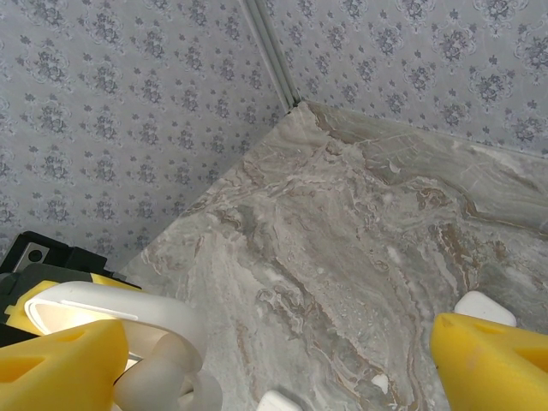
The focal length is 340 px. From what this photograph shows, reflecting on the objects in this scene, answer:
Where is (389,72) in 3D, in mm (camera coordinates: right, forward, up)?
(212, 621, 248)

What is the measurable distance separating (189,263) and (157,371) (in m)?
0.575

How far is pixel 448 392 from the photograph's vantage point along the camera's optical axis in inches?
3.46

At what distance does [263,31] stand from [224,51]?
0.350ft

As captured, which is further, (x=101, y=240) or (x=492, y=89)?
(x=101, y=240)

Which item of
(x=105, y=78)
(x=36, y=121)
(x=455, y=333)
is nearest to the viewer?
(x=455, y=333)

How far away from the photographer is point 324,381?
429mm

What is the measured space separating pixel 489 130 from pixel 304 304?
42.5 cm

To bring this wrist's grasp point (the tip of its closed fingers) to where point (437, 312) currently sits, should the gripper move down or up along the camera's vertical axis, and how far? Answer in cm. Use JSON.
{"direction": "down", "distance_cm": 10.3}

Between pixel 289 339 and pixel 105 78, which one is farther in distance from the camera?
pixel 105 78

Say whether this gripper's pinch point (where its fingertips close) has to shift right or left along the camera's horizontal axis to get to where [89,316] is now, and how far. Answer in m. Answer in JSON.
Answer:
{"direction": "left", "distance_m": 0.055}

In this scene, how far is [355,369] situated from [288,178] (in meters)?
0.385

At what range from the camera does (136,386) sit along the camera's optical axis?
0.289ft

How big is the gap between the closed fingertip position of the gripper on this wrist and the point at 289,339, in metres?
0.417

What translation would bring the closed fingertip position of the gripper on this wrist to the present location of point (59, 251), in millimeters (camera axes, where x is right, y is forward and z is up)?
(-121, 91, 10)

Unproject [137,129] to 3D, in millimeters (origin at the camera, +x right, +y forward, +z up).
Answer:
(-283, 680, 154)

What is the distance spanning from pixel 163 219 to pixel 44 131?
1.013 feet

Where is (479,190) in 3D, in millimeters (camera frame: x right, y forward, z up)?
(316, 515, 23)

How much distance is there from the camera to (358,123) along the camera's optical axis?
0.721 metres

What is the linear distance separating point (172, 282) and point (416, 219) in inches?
17.63

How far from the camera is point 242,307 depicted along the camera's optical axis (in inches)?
21.32

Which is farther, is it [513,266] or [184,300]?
[184,300]

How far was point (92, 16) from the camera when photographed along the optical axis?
1.839 ft

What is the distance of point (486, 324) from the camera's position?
8.3 cm

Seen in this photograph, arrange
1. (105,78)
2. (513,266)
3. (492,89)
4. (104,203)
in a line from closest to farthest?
(513,266), (492,89), (105,78), (104,203)

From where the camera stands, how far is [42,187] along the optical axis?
607mm

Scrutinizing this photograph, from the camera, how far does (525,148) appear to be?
1.762ft
